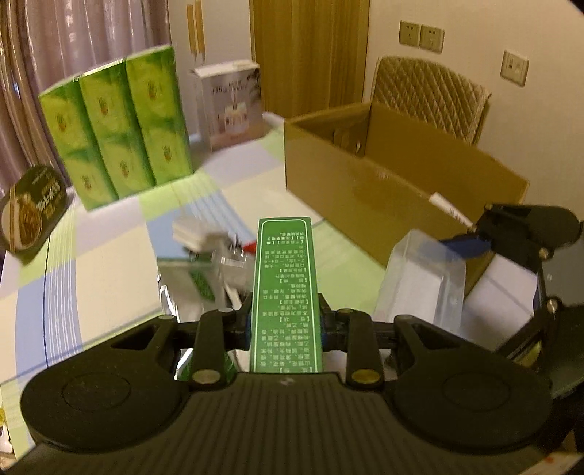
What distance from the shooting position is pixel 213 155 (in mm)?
574

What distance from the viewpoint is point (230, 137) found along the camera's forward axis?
58.1 cm

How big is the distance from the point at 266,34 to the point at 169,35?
2.625 ft

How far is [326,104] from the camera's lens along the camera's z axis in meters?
0.899

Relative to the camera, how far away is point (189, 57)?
3.011ft

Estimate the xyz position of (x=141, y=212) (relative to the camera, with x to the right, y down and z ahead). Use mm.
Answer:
(-263, -39, 437)

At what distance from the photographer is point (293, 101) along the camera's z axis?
80.2cm

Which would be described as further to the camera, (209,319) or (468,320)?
(468,320)

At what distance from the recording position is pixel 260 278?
0.127 metres

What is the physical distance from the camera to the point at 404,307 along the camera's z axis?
0.487 feet

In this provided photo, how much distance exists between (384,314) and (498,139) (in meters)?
0.859

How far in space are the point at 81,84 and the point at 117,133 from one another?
11.7 centimetres

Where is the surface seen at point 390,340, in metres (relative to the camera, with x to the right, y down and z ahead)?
(0.035, 0.037, 0.085)

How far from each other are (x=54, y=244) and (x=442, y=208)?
60.8 cm

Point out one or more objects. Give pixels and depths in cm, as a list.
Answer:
- white printed carton (230, 102): 52.7 cm
- green carton (285, 292): 12.0 cm
- checked tablecloth (110, 263): 35.3 cm
- open cardboard box (383, 182): 28.1 cm

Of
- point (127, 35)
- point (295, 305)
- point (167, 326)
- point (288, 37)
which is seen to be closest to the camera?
point (167, 326)

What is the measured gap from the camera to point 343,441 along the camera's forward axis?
0.040 meters

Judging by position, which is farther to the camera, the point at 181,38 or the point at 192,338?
the point at 181,38
